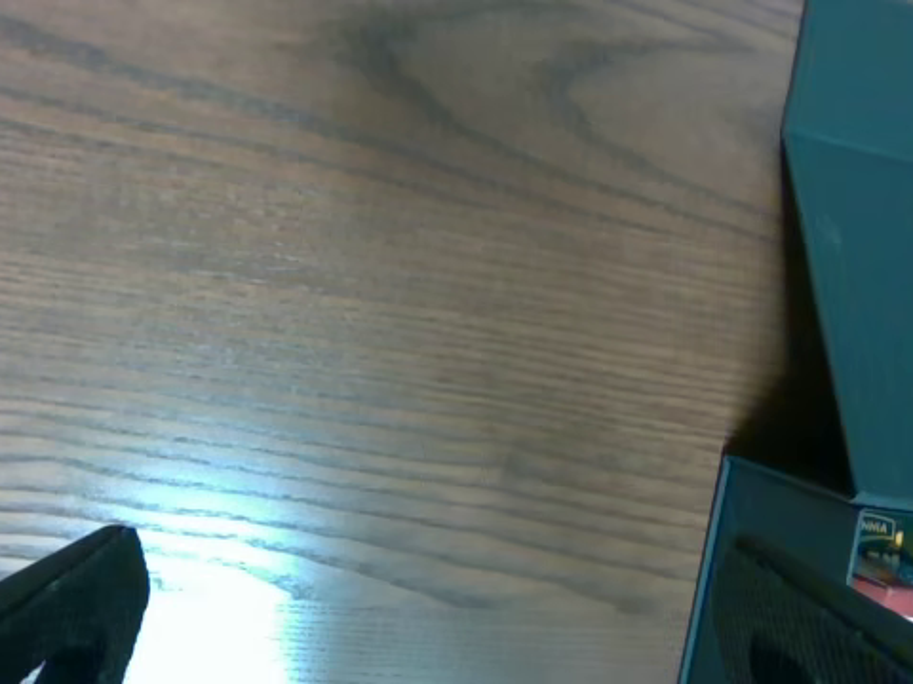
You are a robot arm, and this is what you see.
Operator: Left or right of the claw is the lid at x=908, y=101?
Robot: Easy: right.
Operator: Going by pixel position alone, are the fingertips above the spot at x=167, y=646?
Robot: Yes.
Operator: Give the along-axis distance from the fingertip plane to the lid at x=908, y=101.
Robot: The lid at x=908, y=101 is 26.9 centimetres ahead.
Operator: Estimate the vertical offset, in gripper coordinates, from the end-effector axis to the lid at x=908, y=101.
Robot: Shift 4.5 centimetres up.
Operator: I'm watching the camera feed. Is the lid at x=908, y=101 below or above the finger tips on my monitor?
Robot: In the photo, the lid at x=908, y=101 is above the finger tips.
